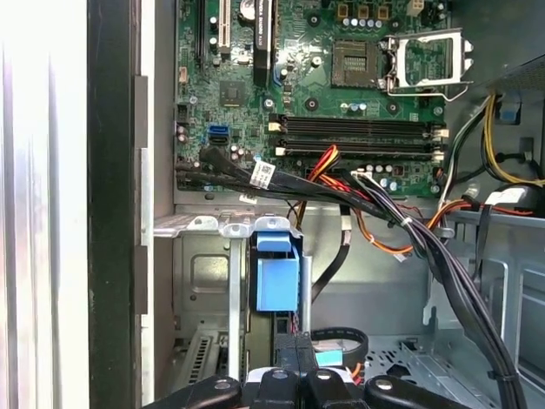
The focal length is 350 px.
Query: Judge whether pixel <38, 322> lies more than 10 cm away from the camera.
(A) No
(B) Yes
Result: B
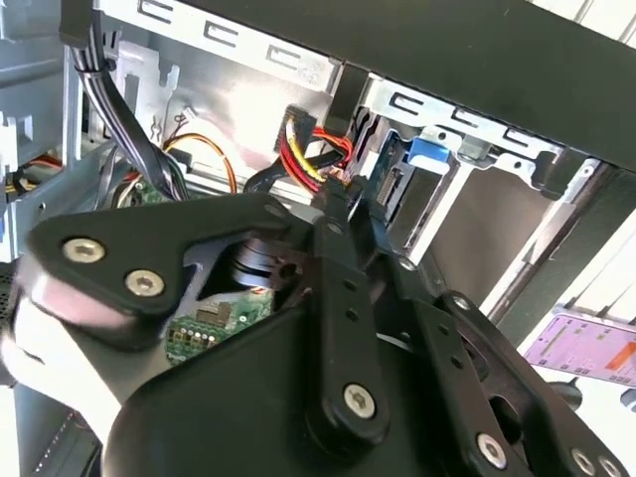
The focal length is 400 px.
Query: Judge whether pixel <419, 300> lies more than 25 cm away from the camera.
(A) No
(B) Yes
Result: A
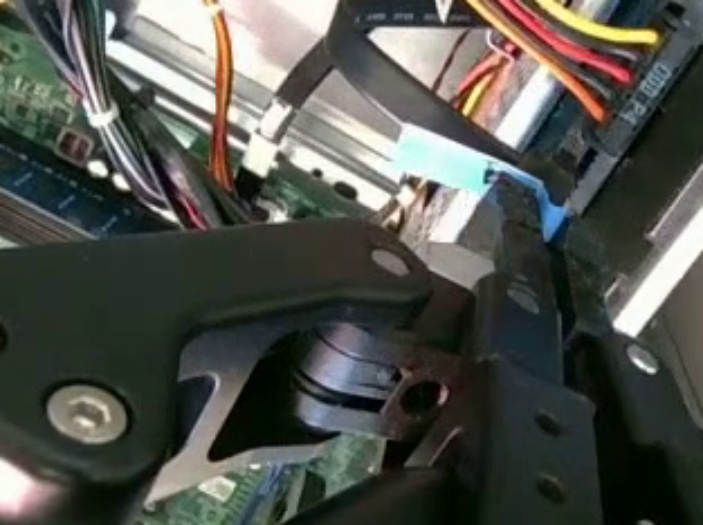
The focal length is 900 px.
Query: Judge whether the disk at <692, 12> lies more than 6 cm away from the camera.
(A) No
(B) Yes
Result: B
